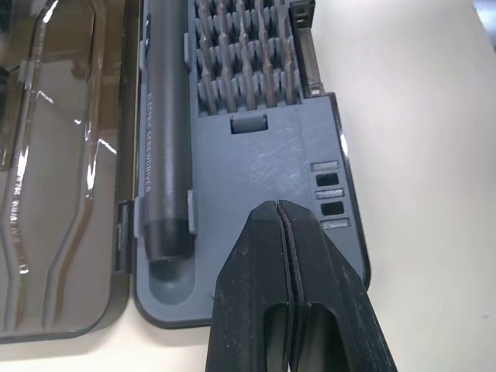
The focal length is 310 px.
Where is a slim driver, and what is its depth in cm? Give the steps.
Location: (166, 147)
Edges: (146, 131), (189, 131)
Span in the image = 189 - 146 = 43 px
True span ≈ 1.6 cm
Depth = focal length · true span / span in the image = 310 · 1.6 / 43 = 11.5 cm
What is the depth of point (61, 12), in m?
0.163
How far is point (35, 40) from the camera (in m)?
0.159
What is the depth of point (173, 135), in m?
0.115
